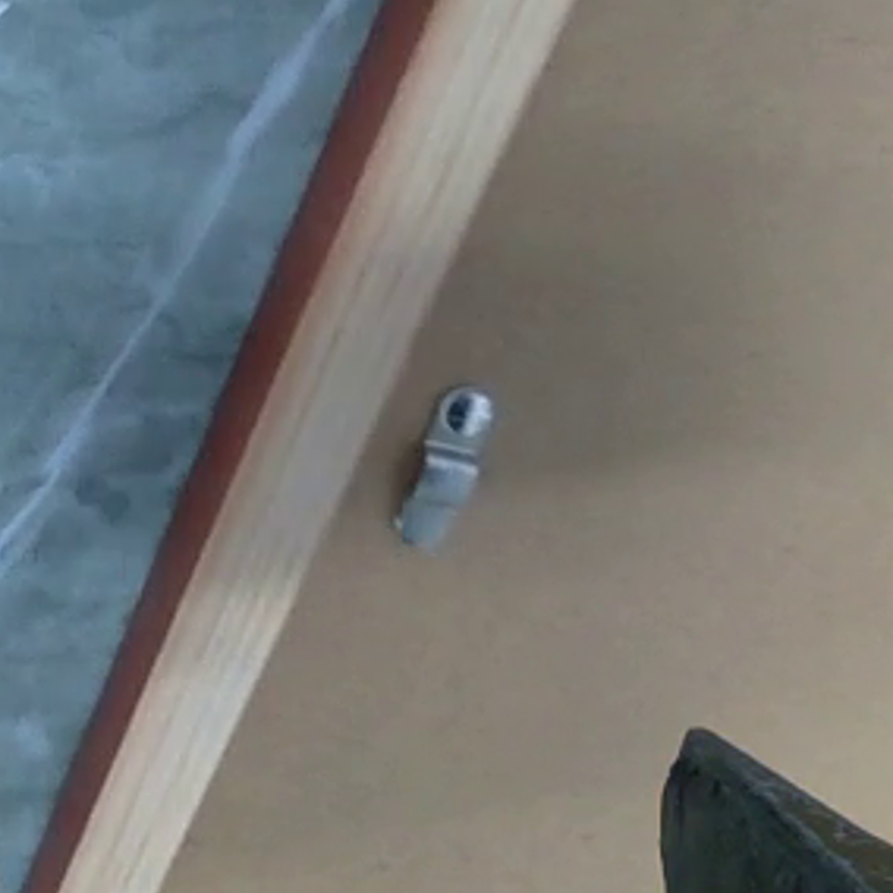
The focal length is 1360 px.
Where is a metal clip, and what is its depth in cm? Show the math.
Position in the image: (457, 435)
Edges: (421, 549), (474, 388)
Span in pixels = sqrt((474 - 421)^2 + (549 - 388)^2) = 169 px
Real span: about 2.5 cm
Depth = focal length * real span / span in pixels = 1360 * 2.5 / 169 = 20.1 cm
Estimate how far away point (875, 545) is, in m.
0.215
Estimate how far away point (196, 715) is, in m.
0.191
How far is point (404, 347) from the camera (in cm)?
17.2
